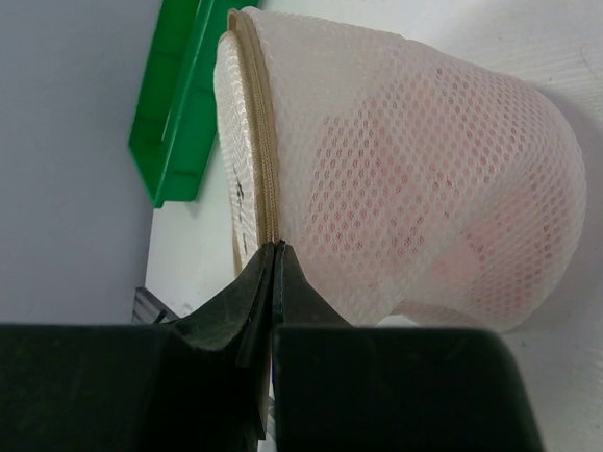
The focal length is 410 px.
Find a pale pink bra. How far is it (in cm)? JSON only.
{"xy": [423, 189], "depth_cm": 16.7}
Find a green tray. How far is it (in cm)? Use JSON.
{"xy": [191, 79], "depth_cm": 52.4}
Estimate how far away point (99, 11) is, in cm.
76.2
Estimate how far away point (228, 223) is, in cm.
53.1
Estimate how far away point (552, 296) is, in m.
0.21
